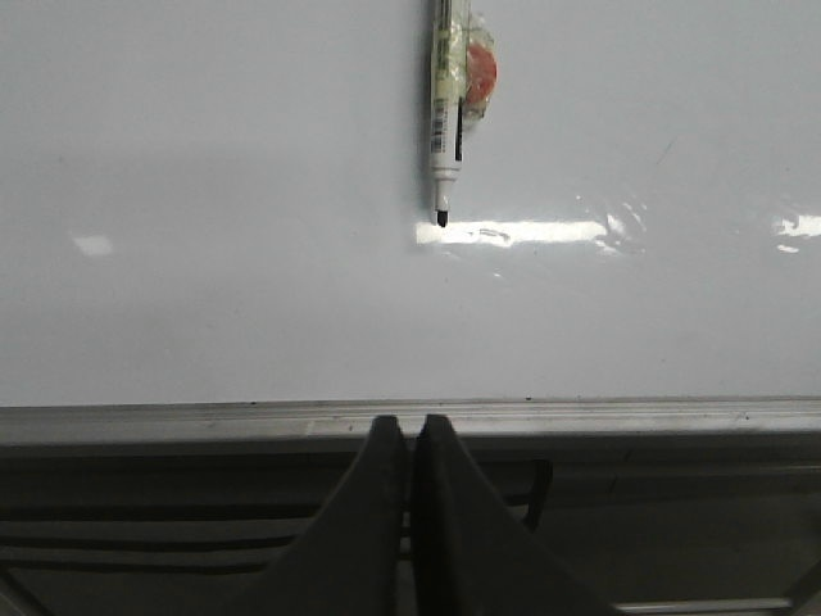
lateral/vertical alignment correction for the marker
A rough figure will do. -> Right 20 mm, up 66 mm
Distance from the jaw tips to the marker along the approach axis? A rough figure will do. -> 195 mm
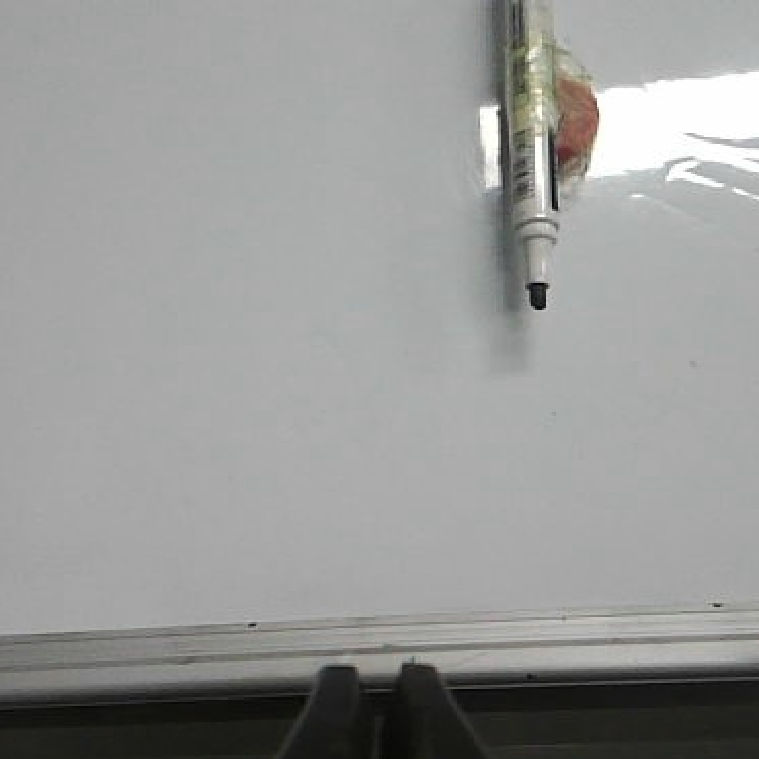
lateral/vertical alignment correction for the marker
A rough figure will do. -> Right 52 mm, up 75 mm
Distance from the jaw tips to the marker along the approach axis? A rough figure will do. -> 246 mm
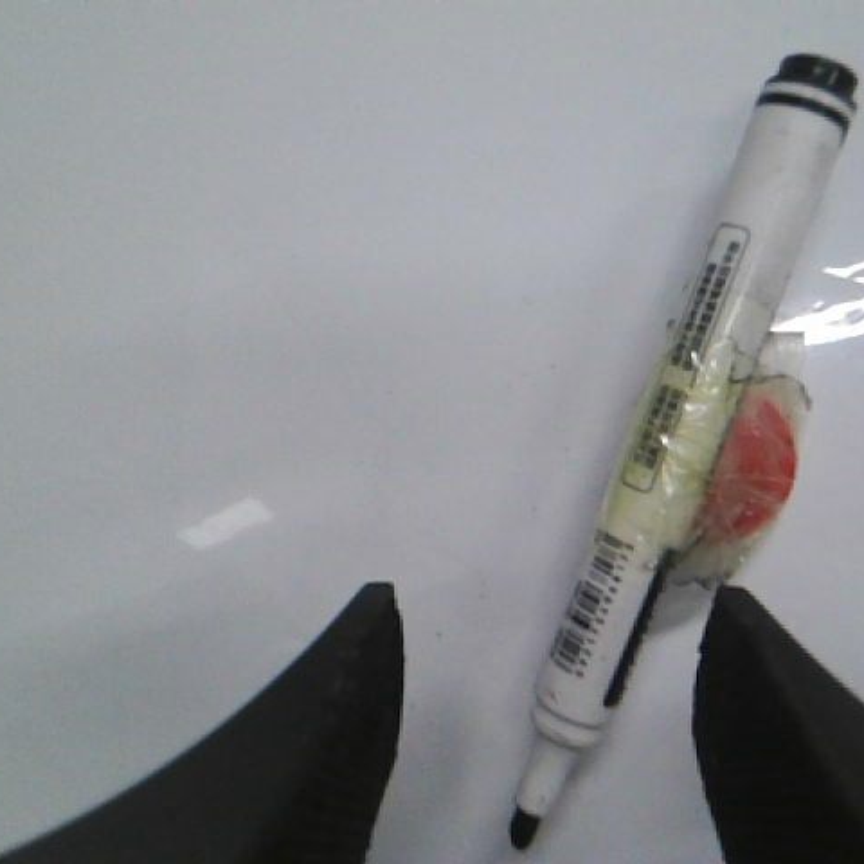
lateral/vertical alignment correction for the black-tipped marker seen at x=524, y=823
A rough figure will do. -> Left 4 mm, down 48 mm
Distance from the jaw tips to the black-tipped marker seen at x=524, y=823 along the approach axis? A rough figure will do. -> 18 mm
